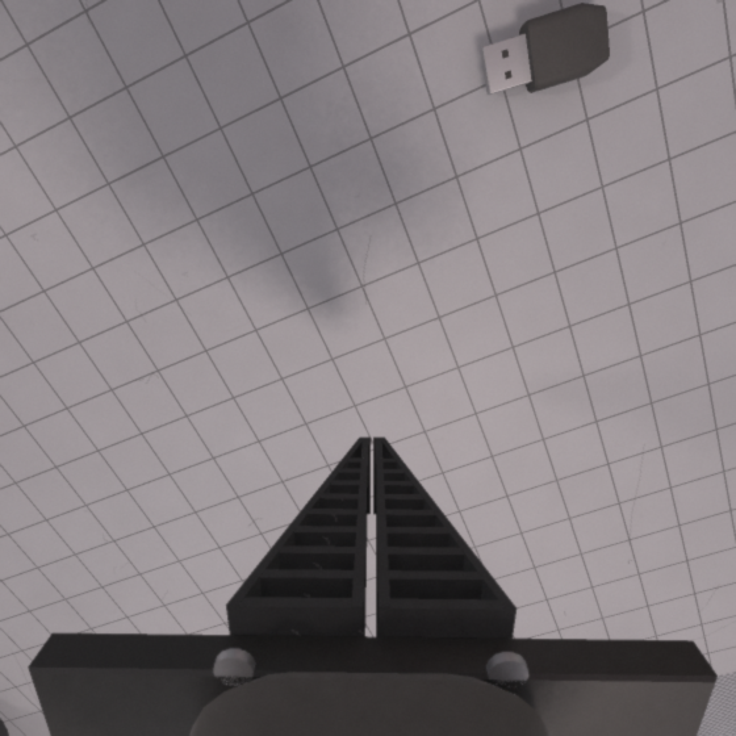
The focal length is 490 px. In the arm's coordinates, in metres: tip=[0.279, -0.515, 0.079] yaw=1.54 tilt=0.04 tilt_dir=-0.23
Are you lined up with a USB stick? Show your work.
USB stick: pixel (548, 50)
Spot straight below the gripper: (373, 370)
Offset right in the image ≈ 0.047 m
Offset up in the image ≈ 0.099 m
Image right, in the arm's axes = (cos(yaw), sin(yaw)) = (cos(1.54), sin(1.54)) = (0.031, 1.000)
Image up, in the arm's axes = (-sin(yaw), cos(yaw)) = (-1.000, 0.031)
Move = offset right * image right + offset up * image up = 0.047 * (0.031, 1.000) + 0.099 * (-1.000, 0.031) = (-0.098, 0.050) m
Goal = tip + move = (0.279, -0.515) + (-0.098, 0.050) = (0.181, -0.465) m
Distance to move = sqrt((-0.098)^2 + 0.050^2) = 0.110 m
Lined up (within 0.02 m)? 0.110 >= 0.02, so no
